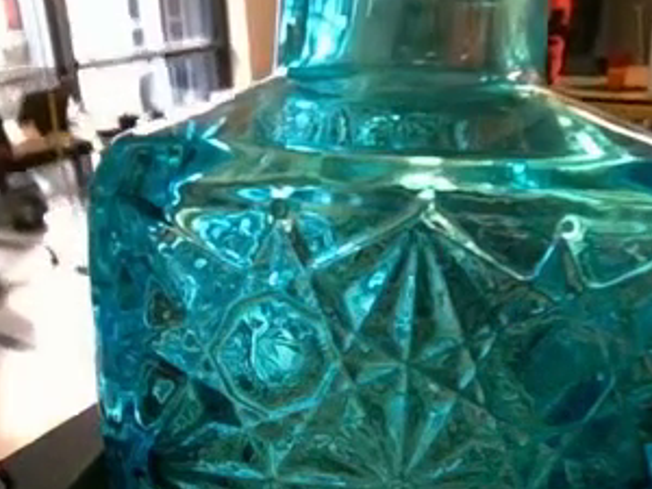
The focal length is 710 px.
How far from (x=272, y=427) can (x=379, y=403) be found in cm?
1.1

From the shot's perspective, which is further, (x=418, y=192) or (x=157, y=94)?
(x=157, y=94)

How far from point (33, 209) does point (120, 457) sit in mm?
4009

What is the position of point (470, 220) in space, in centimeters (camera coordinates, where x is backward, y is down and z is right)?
(-6.7, -0.2, 1.3)

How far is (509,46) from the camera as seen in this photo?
0.080m

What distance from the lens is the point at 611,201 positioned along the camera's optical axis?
6.8 cm

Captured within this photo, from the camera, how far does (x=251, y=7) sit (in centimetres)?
512.1

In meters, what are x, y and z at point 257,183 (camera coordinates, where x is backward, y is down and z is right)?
(-0.070, -0.006, -0.007)

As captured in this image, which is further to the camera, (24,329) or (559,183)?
(24,329)

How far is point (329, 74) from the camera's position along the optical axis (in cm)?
8.1

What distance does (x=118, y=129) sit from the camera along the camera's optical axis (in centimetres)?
286.9

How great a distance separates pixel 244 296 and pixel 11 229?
400.0 centimetres

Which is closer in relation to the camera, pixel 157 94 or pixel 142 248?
pixel 142 248

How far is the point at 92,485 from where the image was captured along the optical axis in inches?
2.97

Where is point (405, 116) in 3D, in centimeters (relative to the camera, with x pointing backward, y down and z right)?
(-7.6, -1.4, 0.8)

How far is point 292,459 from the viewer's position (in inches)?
2.77

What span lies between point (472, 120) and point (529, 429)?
32 mm

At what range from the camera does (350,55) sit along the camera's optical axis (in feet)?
0.263

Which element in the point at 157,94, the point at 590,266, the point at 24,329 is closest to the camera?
the point at 590,266

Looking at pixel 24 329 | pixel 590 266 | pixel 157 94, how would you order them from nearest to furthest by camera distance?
pixel 590 266
pixel 24 329
pixel 157 94

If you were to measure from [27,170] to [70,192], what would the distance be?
4.279 feet

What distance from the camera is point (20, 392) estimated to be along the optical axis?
2.562 meters
